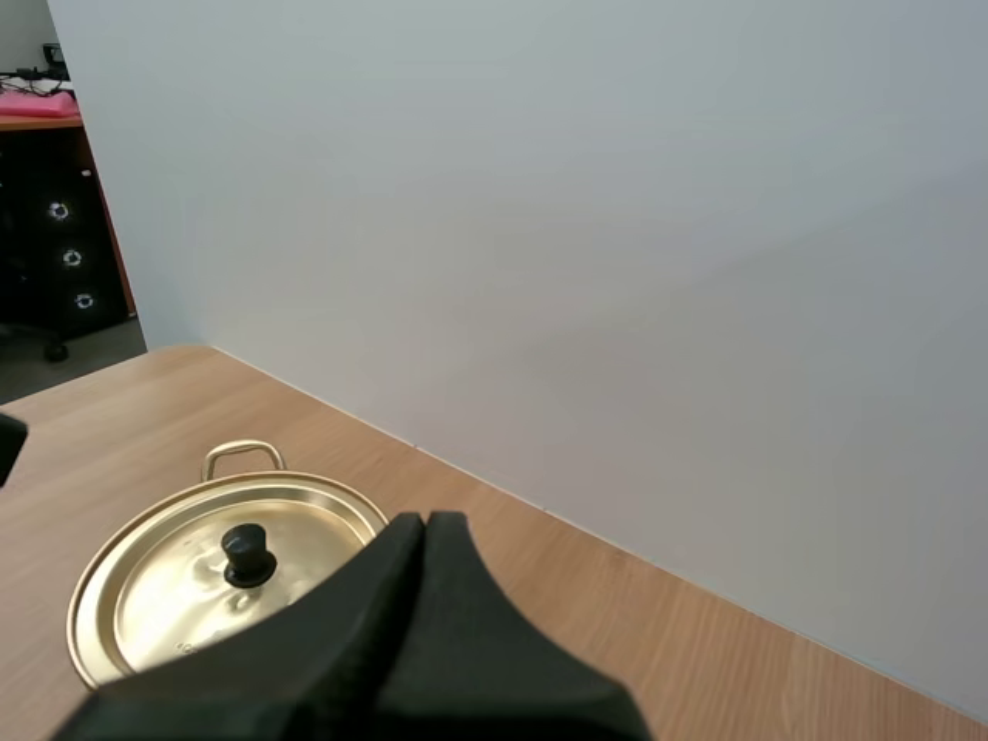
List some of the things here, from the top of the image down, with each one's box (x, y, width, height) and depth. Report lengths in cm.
black computer tower: [0, 137, 128, 203], 157.9 cm
gold pot lid: [68, 440, 319, 247], 33.5 cm

